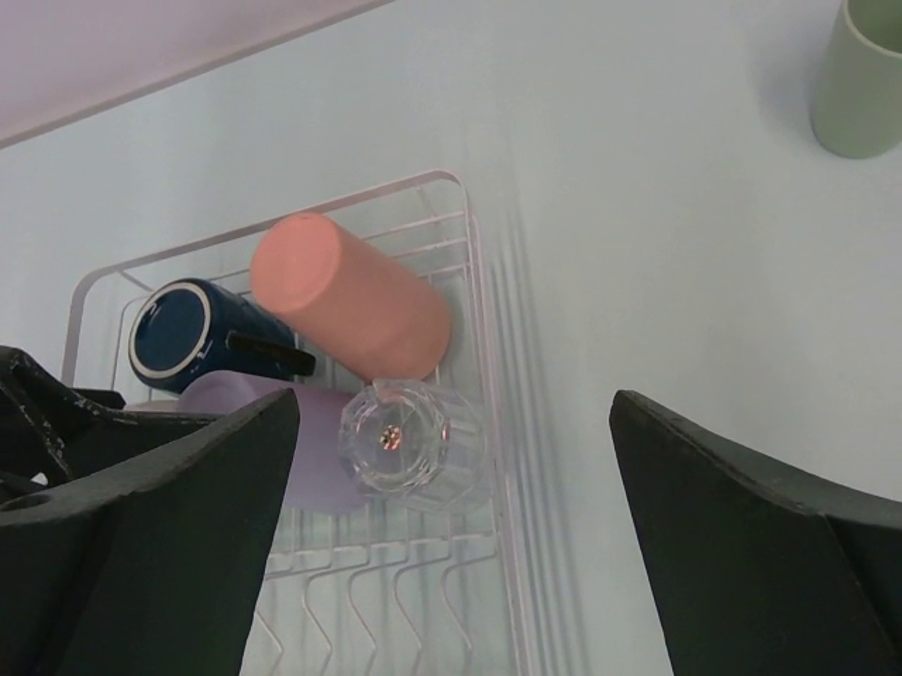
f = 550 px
Which is the closer one to the gripper tips, the dark blue mug or the lavender tumbler?
1: the lavender tumbler
2: the dark blue mug
1: the lavender tumbler
Measure how far the sage green cup is from the gripper's fingertips.
1: 628mm
2: 330mm
2: 330mm
